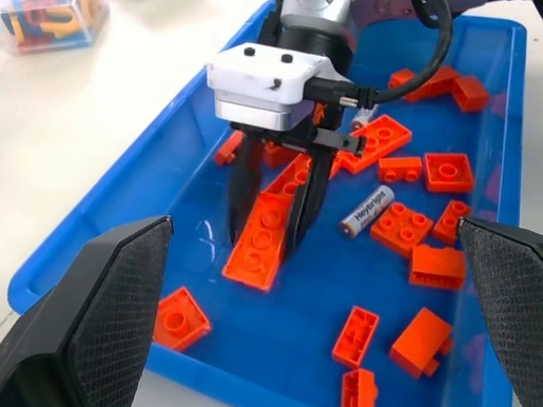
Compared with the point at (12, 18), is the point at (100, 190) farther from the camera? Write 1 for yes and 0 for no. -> 0
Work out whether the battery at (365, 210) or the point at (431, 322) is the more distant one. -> battery at (365, 210)
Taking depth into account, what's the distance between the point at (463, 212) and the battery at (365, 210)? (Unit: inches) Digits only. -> 2.5
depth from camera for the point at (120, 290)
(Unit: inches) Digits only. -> 2.8
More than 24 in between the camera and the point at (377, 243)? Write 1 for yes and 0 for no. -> 0
